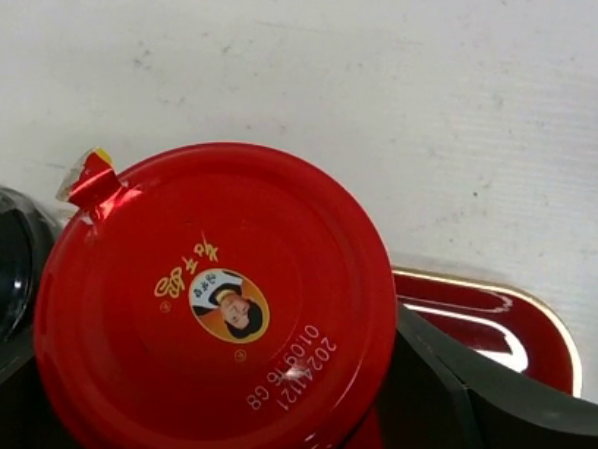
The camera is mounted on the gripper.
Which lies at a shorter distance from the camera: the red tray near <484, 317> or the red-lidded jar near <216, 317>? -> red-lidded jar
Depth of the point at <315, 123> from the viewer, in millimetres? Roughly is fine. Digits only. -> 265
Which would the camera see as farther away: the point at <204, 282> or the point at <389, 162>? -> point at <389, 162>
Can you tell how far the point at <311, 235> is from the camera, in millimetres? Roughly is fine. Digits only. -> 105
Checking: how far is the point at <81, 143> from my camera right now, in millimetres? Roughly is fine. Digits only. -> 269
